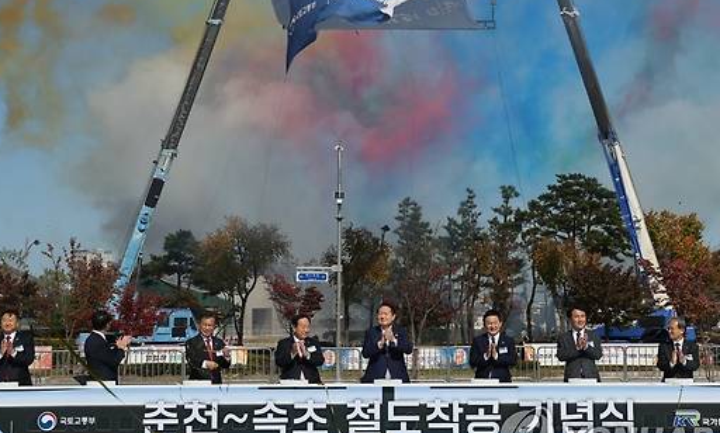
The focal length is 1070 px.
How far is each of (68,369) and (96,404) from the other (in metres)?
16.9

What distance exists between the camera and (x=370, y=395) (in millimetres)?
11260

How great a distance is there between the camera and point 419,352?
29.6 m

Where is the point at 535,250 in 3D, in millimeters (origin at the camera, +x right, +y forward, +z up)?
(11219, 68612, -2208)

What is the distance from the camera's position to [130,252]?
144 ft

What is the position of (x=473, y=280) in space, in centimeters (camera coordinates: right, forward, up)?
(658, 6224, -372)

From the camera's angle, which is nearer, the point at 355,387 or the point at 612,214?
the point at 355,387

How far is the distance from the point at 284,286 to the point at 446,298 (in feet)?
31.8

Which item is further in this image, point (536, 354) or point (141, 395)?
point (536, 354)

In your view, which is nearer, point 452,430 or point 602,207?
point 452,430

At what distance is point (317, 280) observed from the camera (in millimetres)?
29192

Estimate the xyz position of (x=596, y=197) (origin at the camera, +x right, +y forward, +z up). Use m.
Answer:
(15.86, 71.61, 1.27)

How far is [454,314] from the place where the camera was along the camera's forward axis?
6025 cm

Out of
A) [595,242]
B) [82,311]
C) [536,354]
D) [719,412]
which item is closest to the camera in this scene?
[719,412]

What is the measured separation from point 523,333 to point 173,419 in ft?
202

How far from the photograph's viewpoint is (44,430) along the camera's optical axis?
11.1m

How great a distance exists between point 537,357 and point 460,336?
113 feet

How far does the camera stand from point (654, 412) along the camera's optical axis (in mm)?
11034

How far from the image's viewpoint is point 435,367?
29.9 m

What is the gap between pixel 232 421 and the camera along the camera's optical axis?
11217 mm

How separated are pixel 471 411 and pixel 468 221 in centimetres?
5847

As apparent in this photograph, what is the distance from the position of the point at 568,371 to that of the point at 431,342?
167 feet

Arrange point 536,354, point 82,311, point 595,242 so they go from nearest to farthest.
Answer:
point 536,354, point 82,311, point 595,242
